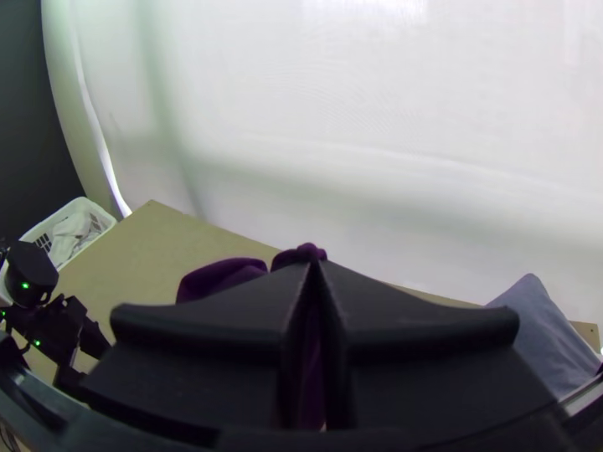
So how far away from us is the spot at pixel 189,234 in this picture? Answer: The spot at pixel 189,234 sits about 0.682 m away.
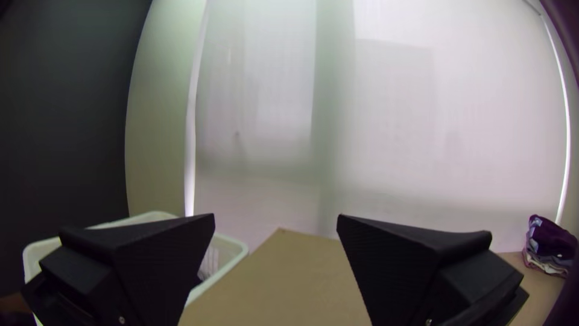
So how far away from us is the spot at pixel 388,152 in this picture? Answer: The spot at pixel 388,152 sits about 0.557 m away.
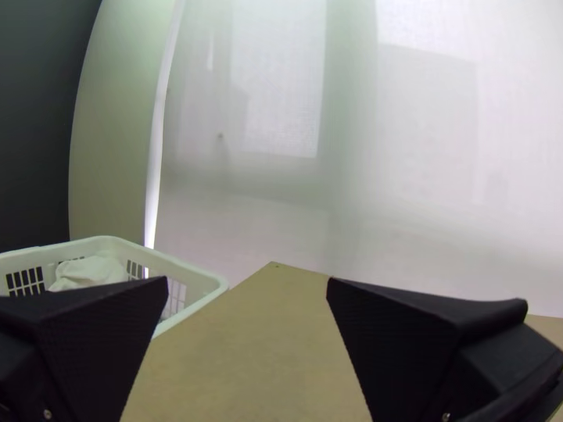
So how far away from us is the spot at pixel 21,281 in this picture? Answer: The spot at pixel 21,281 sits about 0.351 m away.
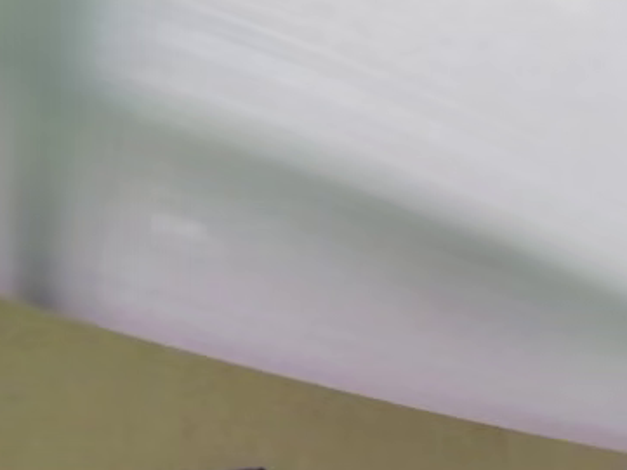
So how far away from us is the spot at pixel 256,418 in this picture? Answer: The spot at pixel 256,418 sits about 0.471 m away.
